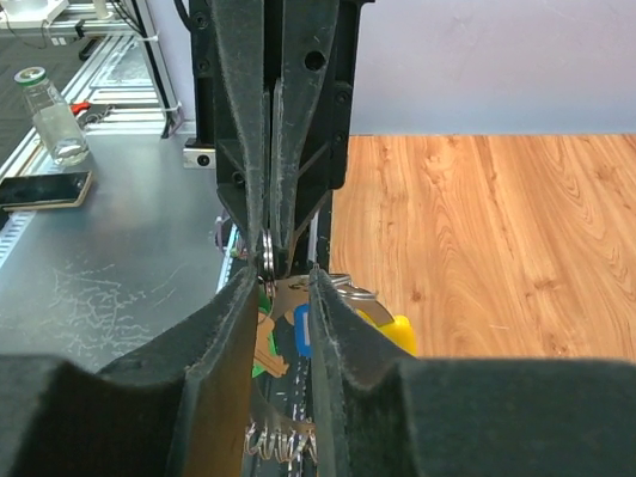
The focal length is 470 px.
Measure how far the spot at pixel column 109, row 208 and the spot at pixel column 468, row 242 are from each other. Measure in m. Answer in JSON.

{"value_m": 0.561}

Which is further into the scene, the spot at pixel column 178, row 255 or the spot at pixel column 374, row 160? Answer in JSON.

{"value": "spot at pixel column 374, row 160"}

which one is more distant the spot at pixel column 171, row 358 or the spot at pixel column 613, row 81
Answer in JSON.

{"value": "spot at pixel column 613, row 81"}

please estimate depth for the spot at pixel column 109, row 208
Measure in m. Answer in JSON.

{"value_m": 0.744}

